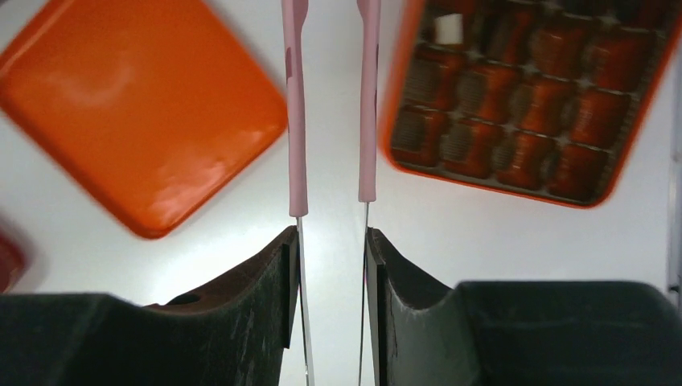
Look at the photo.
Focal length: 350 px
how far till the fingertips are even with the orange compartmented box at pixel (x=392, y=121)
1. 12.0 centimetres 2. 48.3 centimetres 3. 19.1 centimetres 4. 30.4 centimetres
1
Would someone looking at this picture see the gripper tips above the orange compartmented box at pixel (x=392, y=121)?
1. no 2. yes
1
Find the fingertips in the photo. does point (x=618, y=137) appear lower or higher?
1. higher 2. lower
1
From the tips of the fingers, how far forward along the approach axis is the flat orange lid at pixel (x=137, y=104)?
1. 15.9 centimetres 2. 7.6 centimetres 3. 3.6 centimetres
1
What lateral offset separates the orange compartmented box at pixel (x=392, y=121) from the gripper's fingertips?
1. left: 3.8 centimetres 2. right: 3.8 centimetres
2
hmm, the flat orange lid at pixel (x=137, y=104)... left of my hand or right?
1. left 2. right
1
